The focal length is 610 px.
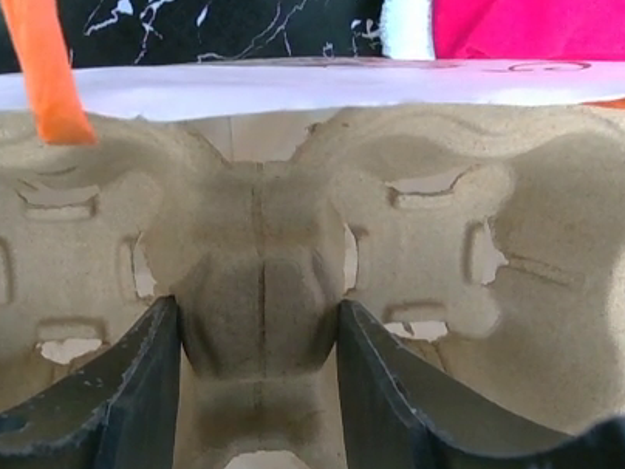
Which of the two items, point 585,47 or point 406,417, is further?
point 585,47

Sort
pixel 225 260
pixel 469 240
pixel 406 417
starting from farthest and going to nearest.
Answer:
pixel 469 240, pixel 225 260, pixel 406 417

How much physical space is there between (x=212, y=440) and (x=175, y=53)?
22.9 cm

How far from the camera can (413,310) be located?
0.190 m

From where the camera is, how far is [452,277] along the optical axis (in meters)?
0.192

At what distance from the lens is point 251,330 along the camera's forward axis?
0.137 m

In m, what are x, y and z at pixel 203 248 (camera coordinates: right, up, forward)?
(-0.024, -0.003, 0.133)

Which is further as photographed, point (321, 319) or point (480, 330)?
point (480, 330)

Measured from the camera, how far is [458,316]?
194 millimetres

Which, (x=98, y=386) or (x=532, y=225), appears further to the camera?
(x=532, y=225)

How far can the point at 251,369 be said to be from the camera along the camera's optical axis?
0.459 feet

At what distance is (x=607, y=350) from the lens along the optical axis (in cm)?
16.5

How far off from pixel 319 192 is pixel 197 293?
0.035 metres

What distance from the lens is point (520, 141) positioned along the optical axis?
0.144m

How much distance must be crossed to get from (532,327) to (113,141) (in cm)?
13.0

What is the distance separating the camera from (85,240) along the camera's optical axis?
0.537 feet

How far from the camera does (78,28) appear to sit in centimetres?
29.6

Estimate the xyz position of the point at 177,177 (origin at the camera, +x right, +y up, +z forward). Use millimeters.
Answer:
(-31, 13, 135)

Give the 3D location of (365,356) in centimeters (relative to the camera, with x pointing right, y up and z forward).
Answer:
(0.9, -2.1, 10.5)

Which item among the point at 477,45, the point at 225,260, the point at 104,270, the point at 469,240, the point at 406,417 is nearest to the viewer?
the point at 406,417

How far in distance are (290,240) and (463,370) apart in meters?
0.079

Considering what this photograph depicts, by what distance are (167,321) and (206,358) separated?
0.019m
